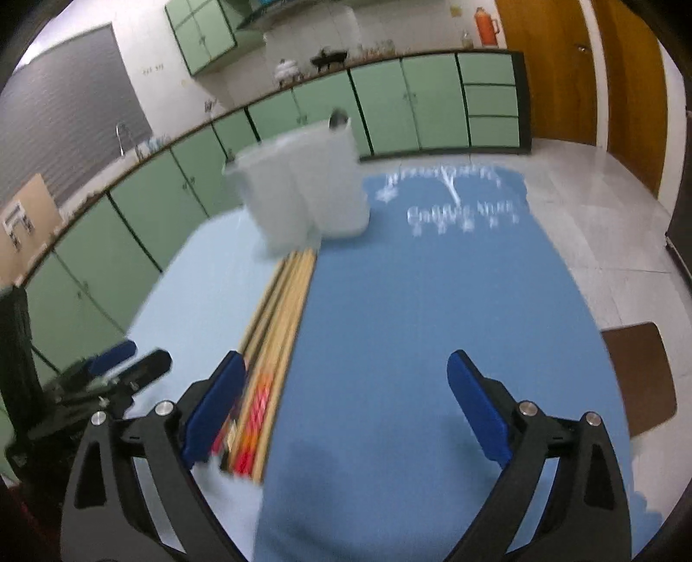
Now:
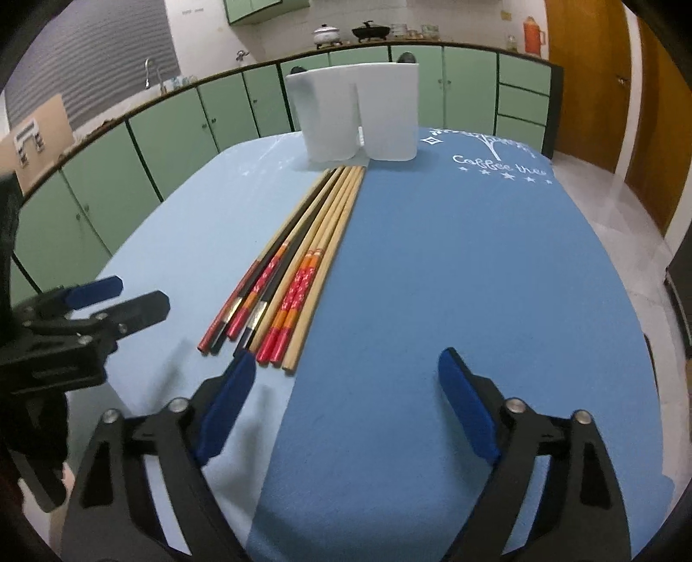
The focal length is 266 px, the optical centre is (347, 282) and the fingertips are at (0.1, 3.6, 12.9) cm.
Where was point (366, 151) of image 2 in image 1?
[318, 227]
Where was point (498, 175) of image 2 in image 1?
[456, 229]
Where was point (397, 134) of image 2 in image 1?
[344, 207]
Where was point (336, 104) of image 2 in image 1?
[278, 198]
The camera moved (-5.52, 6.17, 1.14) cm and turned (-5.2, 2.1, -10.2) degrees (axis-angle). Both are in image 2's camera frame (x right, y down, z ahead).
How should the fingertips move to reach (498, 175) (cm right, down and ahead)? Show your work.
Match in image 1: (456, 229)
Lens distortion: too large to triangulate
Estimated depth ≈ 25.0 cm
Right of the camera ≈ 17.2 cm
Down from the camera ≈ -12.2 cm
Offset = (right, down, depth) − fingertips = (17.2, -12.2, 25.0) − (0.1, 3.6, 12.9) = (17.1, -15.8, 12.1) cm
Between the fingers? no
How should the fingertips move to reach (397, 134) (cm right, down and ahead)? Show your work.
Match in image 1: (344, 207)
Lens distortion: too large to triangulate
Estimated depth ≈ 26.7 cm
Right of the camera ≈ 5.7 cm
Down from the camera ≈ -17.1 cm
Offset = (right, down, depth) − fingertips = (5.7, -17.1, 26.7) − (0.1, 3.6, 12.9) = (5.6, -20.7, 13.8) cm
Between the fingers? no
